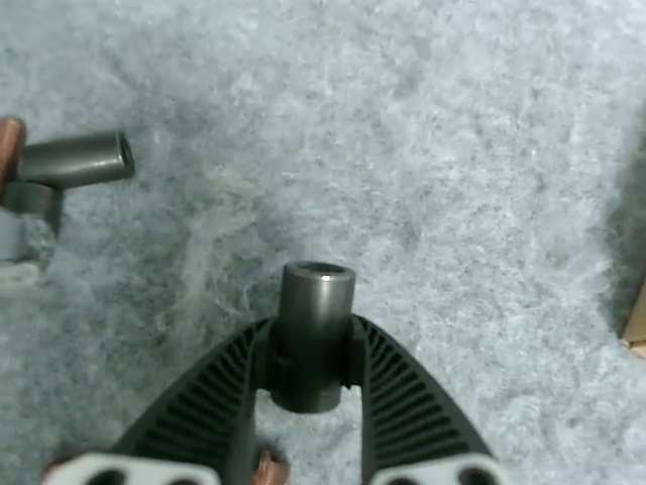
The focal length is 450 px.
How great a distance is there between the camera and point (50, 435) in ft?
0.465

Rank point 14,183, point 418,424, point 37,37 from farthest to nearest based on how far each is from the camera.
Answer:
point 37,37
point 14,183
point 418,424

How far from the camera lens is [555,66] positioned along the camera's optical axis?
0.721 feet

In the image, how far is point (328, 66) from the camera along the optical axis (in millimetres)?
203

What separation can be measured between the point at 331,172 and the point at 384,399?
109 millimetres

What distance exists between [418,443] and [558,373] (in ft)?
0.357

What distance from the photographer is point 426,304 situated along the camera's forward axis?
0.555 ft

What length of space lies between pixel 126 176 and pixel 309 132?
0.073m

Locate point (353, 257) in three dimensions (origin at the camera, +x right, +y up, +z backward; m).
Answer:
(0.007, -0.005, -0.172)

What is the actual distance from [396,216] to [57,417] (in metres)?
0.135

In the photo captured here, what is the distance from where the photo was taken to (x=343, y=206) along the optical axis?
17.9 centimetres

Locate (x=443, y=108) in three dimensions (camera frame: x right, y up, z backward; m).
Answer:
(0.048, 0.060, -0.202)

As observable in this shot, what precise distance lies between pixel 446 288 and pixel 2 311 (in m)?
0.155

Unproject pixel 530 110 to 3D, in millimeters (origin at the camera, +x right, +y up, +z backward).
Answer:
(89, 60, -208)

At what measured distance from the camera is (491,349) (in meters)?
0.167

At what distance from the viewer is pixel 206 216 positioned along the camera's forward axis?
0.171 meters

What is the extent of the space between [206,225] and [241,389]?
0.286 ft

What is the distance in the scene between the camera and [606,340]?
17.5 cm

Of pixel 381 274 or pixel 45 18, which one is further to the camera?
pixel 45 18

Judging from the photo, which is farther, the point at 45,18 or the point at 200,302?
the point at 45,18

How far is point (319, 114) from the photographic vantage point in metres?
0.193

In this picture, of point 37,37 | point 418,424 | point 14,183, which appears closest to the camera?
point 418,424

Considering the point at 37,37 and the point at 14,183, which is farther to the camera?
the point at 37,37
